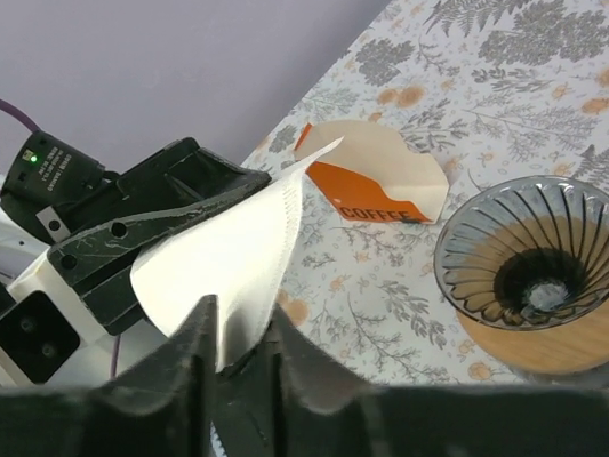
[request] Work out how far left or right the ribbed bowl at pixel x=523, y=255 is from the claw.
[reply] 21 centimetres right
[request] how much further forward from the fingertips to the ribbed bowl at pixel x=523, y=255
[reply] 12 centimetres
